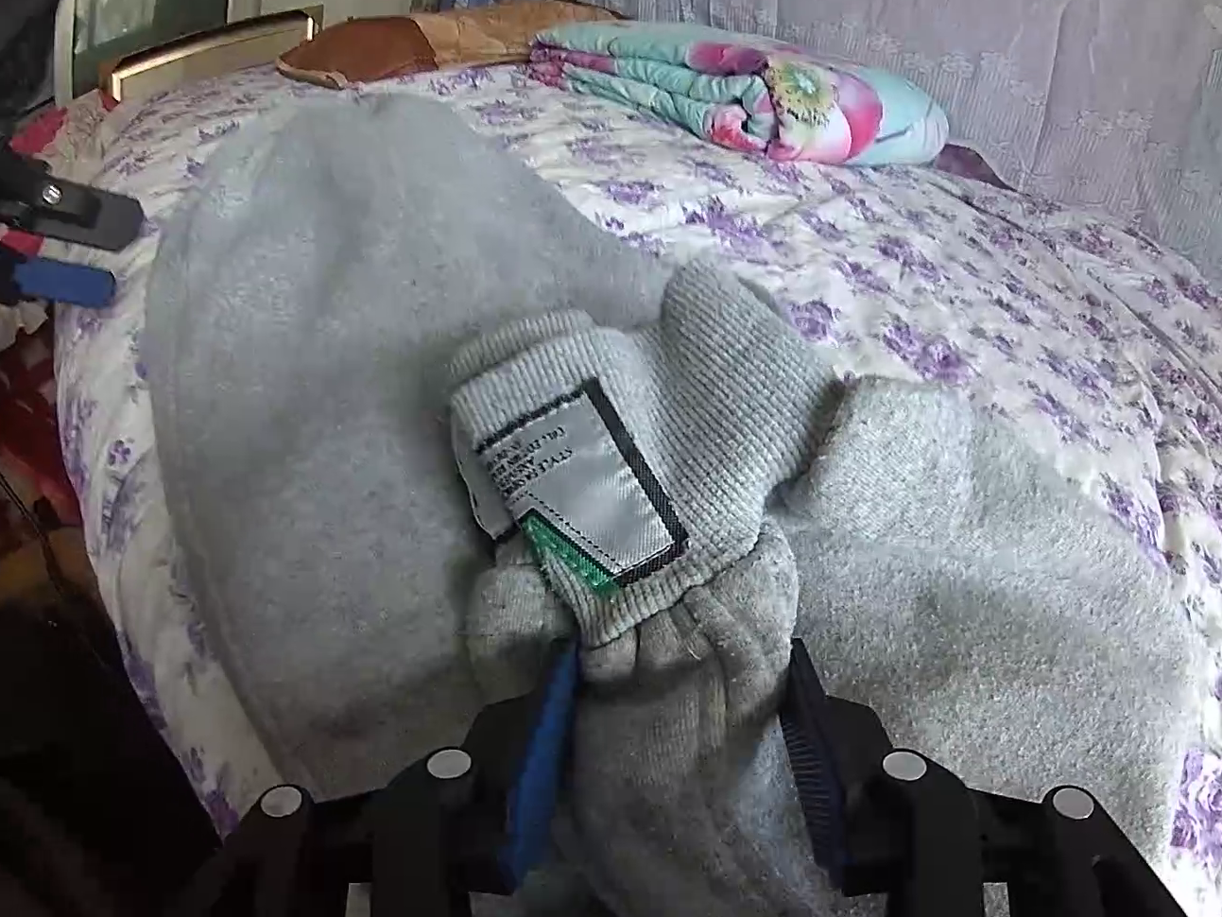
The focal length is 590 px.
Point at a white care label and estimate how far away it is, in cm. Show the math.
Location: (564, 468)
Endpoints: (525, 532), (644, 460)
Apparent span = √((644 - 525)² + (532 - 460)²) = 139 px
Physical span ≈ 3.0 cm
Distance from the camera = focal length · physical span / apparent span = 590 · 3.0 / 139 = 12.7 cm
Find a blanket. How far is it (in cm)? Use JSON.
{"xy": [748, 93], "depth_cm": 46.3}
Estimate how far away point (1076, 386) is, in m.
0.35
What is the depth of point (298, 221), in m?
0.17
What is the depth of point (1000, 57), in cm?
55.7
